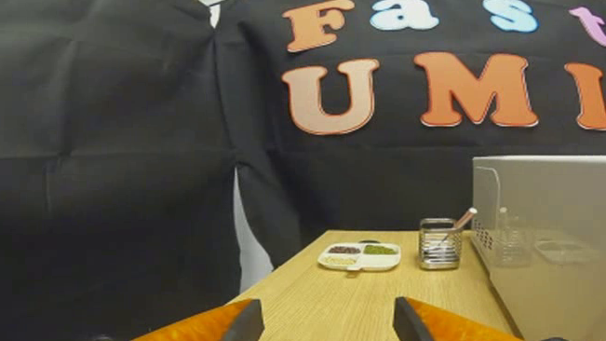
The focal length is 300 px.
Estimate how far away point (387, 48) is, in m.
0.877
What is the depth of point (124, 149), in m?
0.685
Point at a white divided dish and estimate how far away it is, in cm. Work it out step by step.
Location: (360, 255)
Edge pixels: (318, 256), (400, 256)
Span in pixels = 400 - 318 = 82 px
Real span ≈ 17.0 cm
Depth = focal length × real span / span in pixels = 300 × 17.0 / 82 = 62.2 cm
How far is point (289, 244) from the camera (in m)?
1.115
